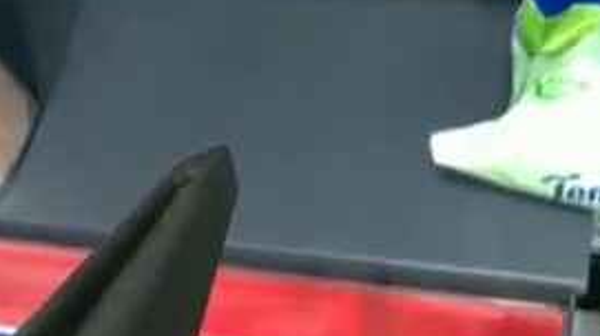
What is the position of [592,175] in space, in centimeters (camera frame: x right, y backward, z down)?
(9.4, -22.1, 0.2)

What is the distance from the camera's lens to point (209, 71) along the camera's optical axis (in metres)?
0.326

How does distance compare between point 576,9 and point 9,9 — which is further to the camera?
point 9,9

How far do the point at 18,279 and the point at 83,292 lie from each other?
22.6 centimetres

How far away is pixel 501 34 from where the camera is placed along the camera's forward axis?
0.304 meters

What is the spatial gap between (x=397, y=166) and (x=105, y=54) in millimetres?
146

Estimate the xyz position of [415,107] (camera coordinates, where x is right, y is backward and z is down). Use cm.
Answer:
(4.7, -29.2, -2.5)

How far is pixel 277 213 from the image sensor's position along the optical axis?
0.279 metres

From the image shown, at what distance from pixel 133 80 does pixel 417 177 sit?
134 millimetres

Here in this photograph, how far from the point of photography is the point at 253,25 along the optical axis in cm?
33.6

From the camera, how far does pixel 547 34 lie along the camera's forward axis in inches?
9.85

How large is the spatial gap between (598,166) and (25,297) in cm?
22.4

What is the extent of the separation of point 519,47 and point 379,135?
0.213 ft

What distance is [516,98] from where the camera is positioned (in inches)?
9.16

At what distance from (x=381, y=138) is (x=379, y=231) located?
0.137 feet

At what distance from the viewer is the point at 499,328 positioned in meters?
0.244

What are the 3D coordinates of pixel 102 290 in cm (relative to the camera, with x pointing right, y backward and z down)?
(-2.4, -9.7, 1.6)

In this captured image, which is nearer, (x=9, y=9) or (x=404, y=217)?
(x=404, y=217)

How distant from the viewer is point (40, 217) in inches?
11.87

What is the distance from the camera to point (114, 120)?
0.323m
